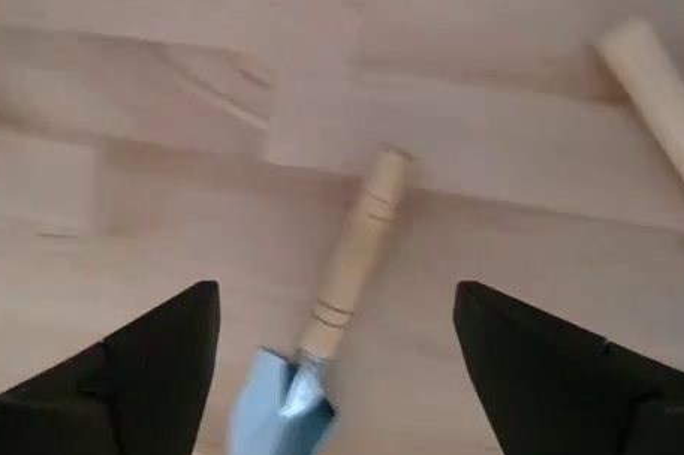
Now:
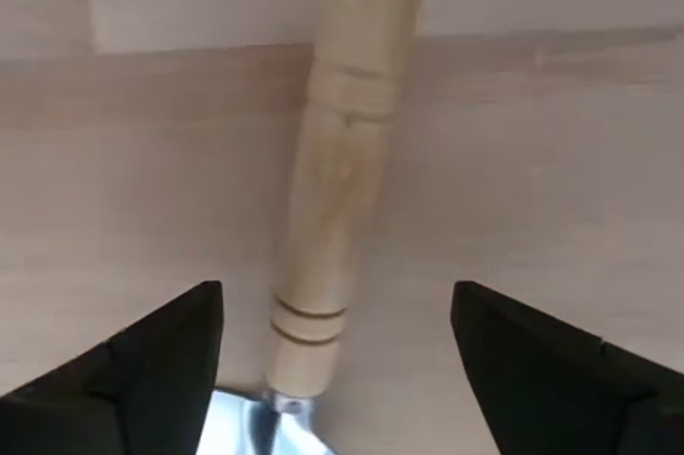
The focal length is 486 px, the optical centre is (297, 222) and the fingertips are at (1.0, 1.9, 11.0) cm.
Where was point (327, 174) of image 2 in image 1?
[358, 240]
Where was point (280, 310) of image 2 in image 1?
[317, 304]
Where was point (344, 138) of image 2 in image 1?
[366, 224]
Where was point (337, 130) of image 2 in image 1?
[364, 220]
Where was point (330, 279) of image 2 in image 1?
[347, 292]
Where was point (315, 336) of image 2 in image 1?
[333, 321]
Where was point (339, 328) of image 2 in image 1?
[346, 321]
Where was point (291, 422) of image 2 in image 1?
[305, 374]
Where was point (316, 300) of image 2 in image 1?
[338, 301]
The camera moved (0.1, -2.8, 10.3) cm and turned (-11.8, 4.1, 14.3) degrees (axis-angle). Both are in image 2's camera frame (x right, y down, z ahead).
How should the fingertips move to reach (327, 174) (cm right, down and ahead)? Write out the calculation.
Match in image 1: (358, 240)
Lens distortion: small
Corrected for the turn = (358, 240) rotated by (11.8, -4.1, -14.3) degrees = (314, 129)
Disparity in y = 129 - 174 = -45 px
Pixels from centre = 129 - 222 = -93 px
Depth = (focal length * move down - pixels from centre * move ahead) / disparity = (486 * (-2.8) - (-93) * 10.3) / (-45) = (-1360.8 - (-957.9)) / (-45) = -402.9 / (-45) = 9.0 cm
Right of the camera = (x - centre x) * depth / focal length = (327 - 297) * 9.0 / 486 = 0.6 cm
Down from the camera = (y - centre y) * depth / focal length = (174 - 222) * 9.0 / 486 = -0.9 cm
From the fingertips = (right, down, depth) - fingertips = (0.6, -0.9, 9.0) - (1.0, 1.9, 11.0) = (-0.4, -2.8, -2.0) cm
Between the fingers? no
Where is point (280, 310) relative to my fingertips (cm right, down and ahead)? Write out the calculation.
Match in image 1: (317, 304)
Lens distortion: small
Corrected for the turn = (317, 304) rotated by (11.8, -4.1, -14.3) degrees = (289, 201)
Disparity in y = 201 - 310 = -109 px
Pixels from centre = 201 - 222 = -21 px
Depth = (focal length * move down - pixels from centre * move ahead) / disparity = (486 * (-2.8) - (-21) * 10.3) / (-109) = (-1360.8 - (-216.3)) / (-109) = -1144.5 / (-109) = 10.5 cm
Right of the camera = (x - centre x) * depth / focal length = (280 - 297) * 10.5 / 486 = -0.4 cm
Down from the camera = (y - centre y) * depth / focal length = (310 - 222) * 10.5 / 486 = 1.9 cm
From the fingertips = (right, down, depth) - fingertips = (-0.4, 1.9, 10.5) - (1.0, 1.9, 11.0) = (-1.4, 0.0, -0.5) cm
Between the fingers? yes
